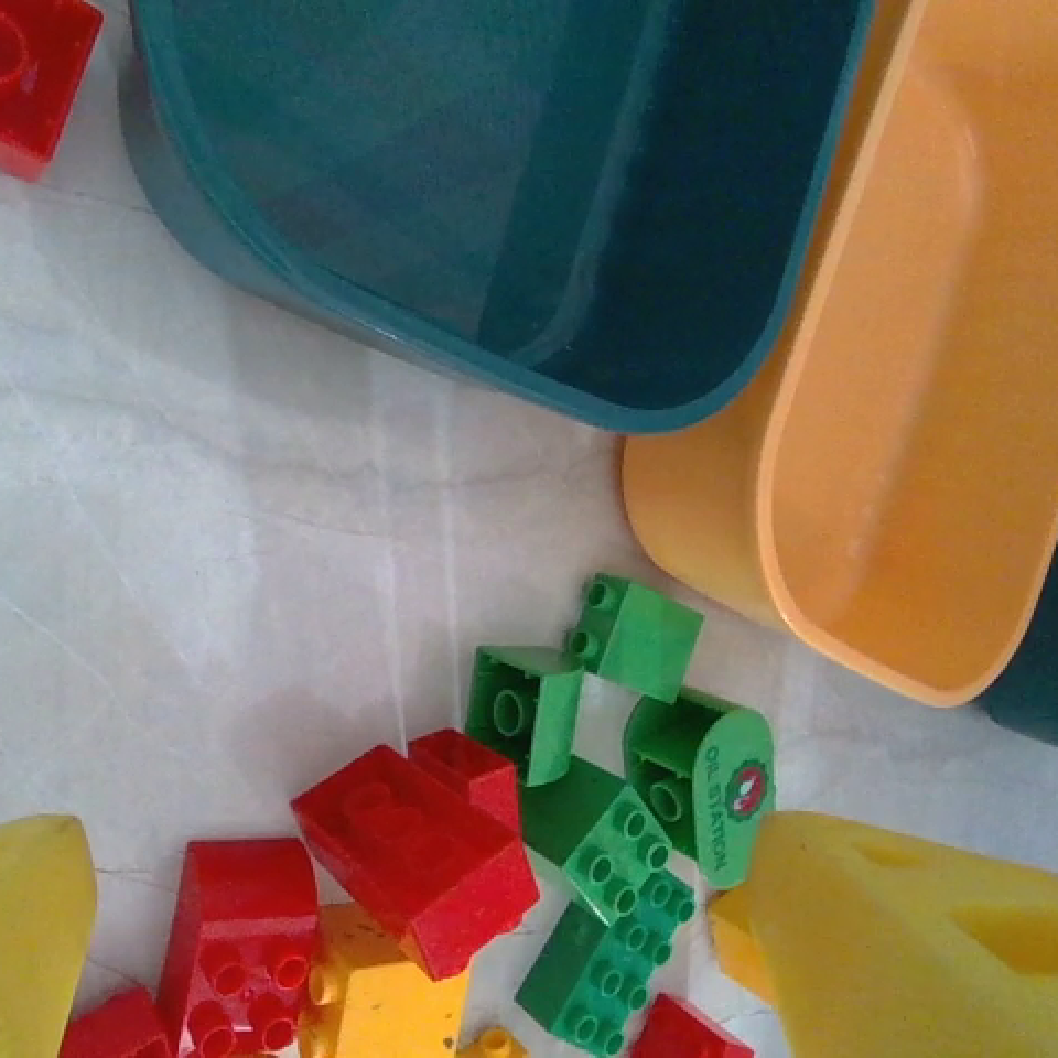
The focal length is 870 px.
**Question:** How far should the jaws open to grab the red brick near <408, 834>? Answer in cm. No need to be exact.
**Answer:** Somewhere near 3cm.

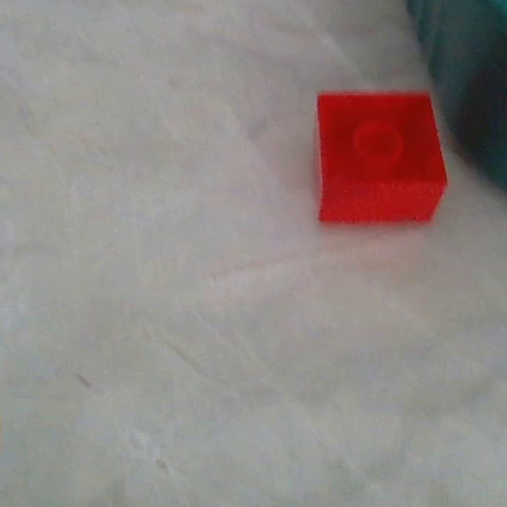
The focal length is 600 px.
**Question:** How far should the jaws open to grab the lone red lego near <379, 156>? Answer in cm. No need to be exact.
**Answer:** Somewhere near 3cm.

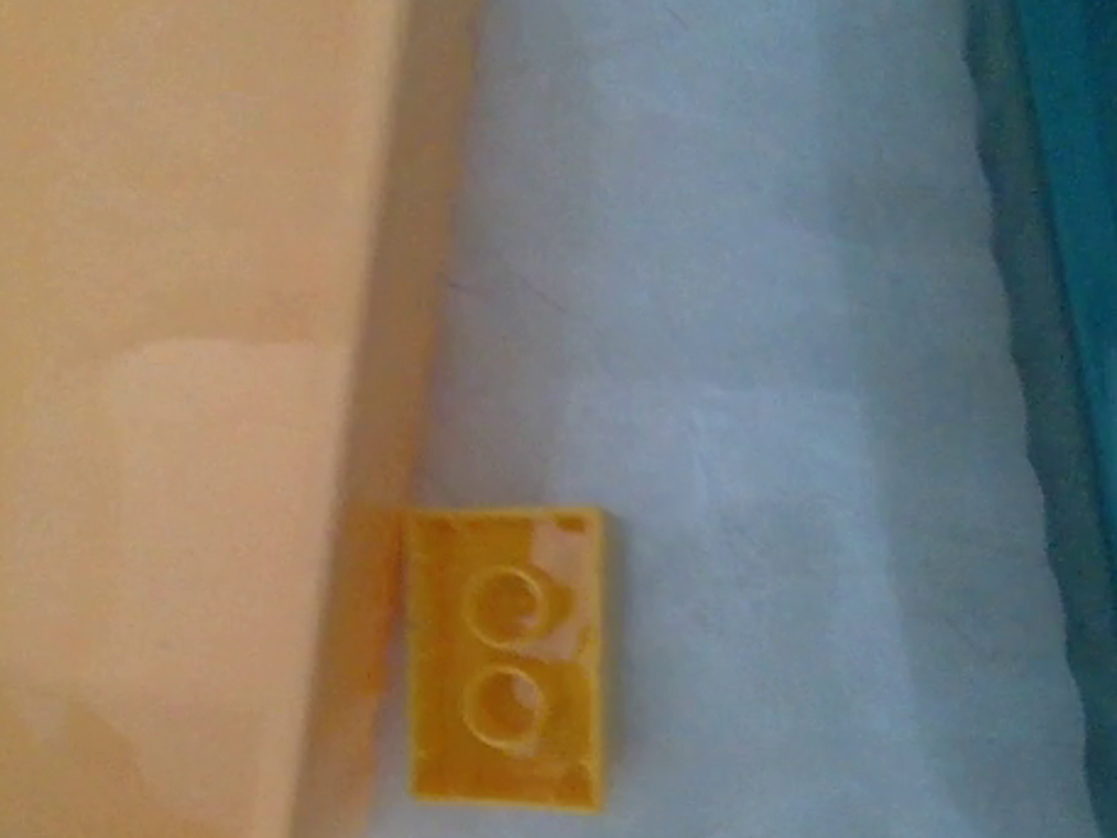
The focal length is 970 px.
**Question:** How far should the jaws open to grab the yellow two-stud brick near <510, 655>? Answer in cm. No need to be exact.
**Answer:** Somewhere near 3cm.

